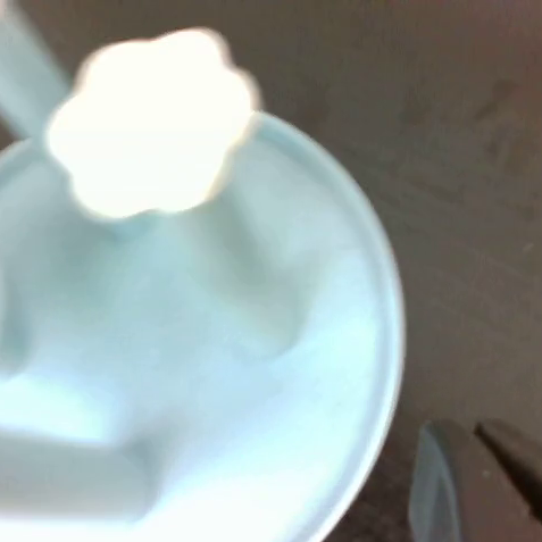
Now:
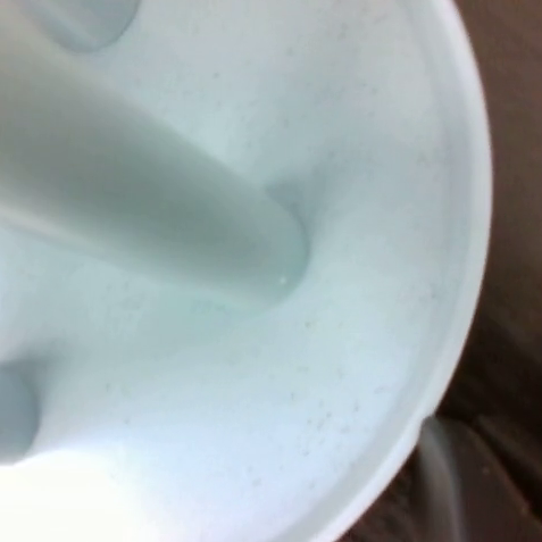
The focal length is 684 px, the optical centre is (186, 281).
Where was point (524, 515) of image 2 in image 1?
on the gripper
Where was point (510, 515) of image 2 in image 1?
on the gripper
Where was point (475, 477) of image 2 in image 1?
on the gripper
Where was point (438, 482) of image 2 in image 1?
on the gripper
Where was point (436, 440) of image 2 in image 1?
on the gripper
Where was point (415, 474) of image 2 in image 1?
on the gripper
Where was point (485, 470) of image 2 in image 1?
on the gripper
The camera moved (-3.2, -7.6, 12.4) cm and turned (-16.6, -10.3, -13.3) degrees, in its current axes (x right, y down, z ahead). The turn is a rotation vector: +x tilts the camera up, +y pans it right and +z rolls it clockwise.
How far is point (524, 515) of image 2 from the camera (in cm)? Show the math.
Match in image 1: it moves with the camera, so can't triangulate
Depth by eye ≈ 8.5 cm
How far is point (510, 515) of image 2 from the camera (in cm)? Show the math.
Match in image 1: it moves with the camera, so can't triangulate
Depth by eye ≈ 8.5 cm
